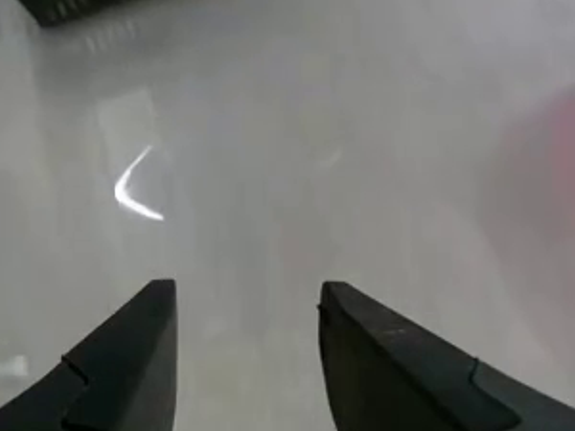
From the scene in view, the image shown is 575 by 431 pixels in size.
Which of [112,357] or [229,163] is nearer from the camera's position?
[112,357]

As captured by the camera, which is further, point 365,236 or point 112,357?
point 365,236

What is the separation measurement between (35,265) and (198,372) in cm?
9.6

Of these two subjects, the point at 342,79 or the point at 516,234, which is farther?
the point at 342,79

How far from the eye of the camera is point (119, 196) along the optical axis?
0.299 m

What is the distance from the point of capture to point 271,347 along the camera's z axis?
25.5cm

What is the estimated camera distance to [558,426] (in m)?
0.066

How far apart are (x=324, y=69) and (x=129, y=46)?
0.114m

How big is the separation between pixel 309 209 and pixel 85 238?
106 millimetres

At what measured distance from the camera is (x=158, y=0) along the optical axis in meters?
0.373

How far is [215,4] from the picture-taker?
1.204ft

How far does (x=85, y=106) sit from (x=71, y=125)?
1.4 centimetres

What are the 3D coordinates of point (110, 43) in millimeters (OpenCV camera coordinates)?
(-104, -102, 357)

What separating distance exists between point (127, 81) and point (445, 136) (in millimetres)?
170

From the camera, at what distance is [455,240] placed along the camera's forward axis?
0.910 feet

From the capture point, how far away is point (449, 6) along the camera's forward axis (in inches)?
13.84

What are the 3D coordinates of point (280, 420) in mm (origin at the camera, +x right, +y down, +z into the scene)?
(-3, 78, 241)

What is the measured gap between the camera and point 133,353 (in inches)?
2.98

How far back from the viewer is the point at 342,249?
277 mm

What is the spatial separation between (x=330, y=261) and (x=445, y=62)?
0.128 m

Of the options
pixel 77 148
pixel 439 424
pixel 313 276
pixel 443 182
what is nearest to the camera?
pixel 439 424

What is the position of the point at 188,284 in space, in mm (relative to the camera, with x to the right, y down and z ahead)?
(-44, 30, 272)

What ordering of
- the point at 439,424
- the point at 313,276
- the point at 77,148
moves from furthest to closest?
the point at 77,148
the point at 313,276
the point at 439,424
